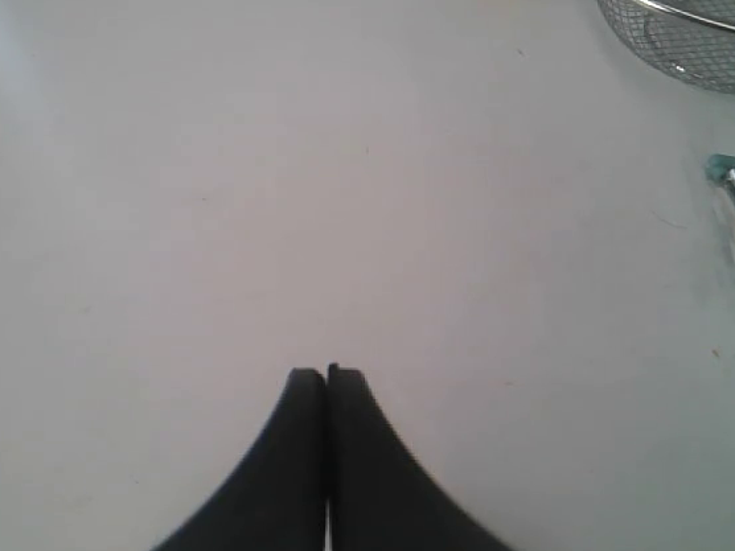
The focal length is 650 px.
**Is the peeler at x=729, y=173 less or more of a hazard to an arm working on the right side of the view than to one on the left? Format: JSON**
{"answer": "more"}

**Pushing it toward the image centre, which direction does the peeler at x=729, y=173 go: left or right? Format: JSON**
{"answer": "left"}

